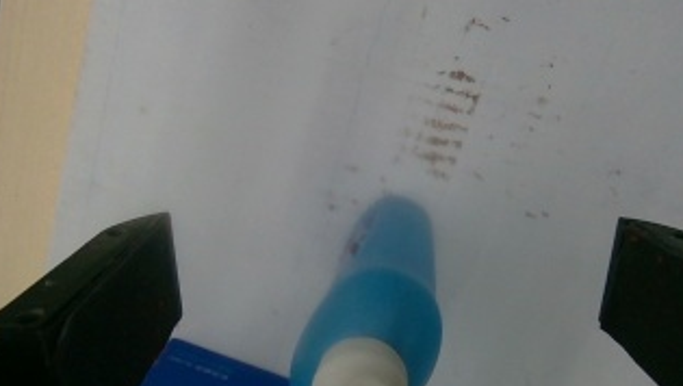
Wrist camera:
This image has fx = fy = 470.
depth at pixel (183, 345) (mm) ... 357
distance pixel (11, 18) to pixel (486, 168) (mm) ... 357
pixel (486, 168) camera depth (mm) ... 316
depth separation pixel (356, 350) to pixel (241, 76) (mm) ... 175
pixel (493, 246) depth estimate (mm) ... 324
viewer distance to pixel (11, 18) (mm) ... 343
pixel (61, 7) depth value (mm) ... 336
